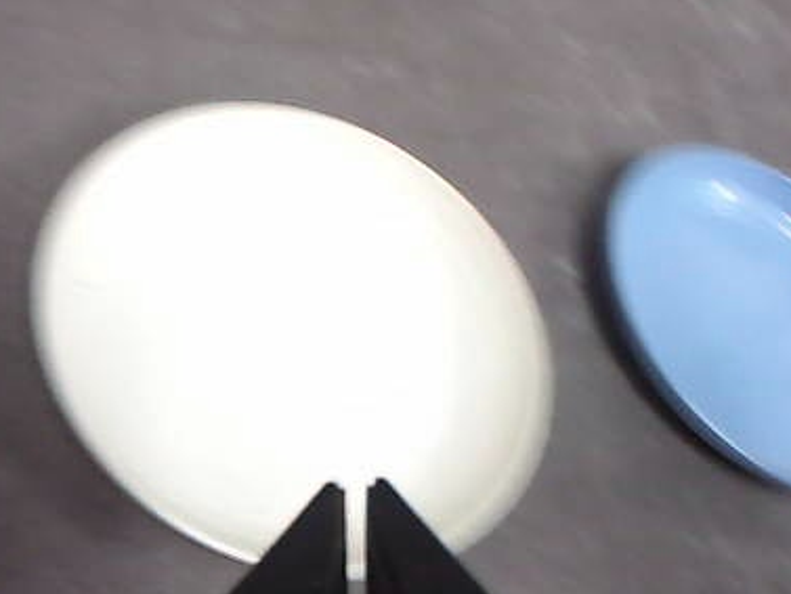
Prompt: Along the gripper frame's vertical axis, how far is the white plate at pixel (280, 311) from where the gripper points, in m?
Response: The TCP, moving up or down in gripper coordinates to center on the white plate at pixel (280, 311), needs to go 0.076 m down.

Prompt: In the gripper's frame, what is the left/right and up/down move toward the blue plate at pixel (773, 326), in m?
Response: Aligning the claw with the blue plate at pixel (773, 326) in gripper coordinates takes 0.215 m right and 0.126 m down.

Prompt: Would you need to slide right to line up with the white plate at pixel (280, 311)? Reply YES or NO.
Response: NO

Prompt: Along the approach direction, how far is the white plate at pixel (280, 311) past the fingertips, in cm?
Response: Approximately 25.1 cm.

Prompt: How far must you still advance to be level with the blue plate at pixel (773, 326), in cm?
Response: Still 35.3 cm.

